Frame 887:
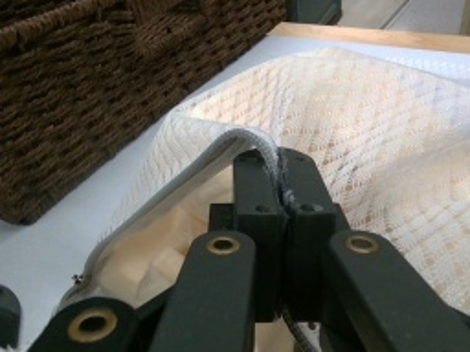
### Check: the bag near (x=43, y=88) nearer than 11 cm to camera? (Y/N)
N

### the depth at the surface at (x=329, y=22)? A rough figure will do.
187 cm

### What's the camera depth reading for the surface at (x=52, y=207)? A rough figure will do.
29 cm

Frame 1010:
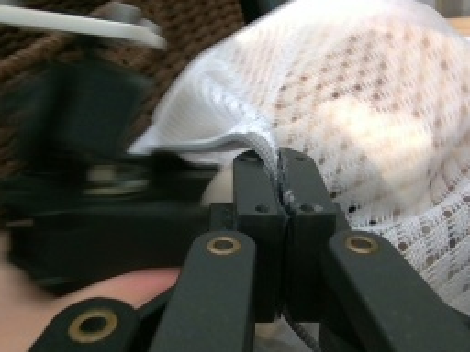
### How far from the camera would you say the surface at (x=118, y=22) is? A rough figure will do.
11 cm

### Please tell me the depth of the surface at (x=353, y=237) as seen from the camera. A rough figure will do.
7 cm

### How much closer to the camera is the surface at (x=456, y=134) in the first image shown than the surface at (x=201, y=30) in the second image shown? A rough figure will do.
19 cm

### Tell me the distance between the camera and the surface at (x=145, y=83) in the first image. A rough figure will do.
33 cm

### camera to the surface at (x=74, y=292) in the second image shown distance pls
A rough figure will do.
12 cm

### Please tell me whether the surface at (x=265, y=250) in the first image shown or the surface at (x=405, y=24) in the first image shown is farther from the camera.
the surface at (x=405, y=24) in the first image shown

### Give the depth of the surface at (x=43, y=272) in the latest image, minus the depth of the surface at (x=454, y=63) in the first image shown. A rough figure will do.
-22 cm

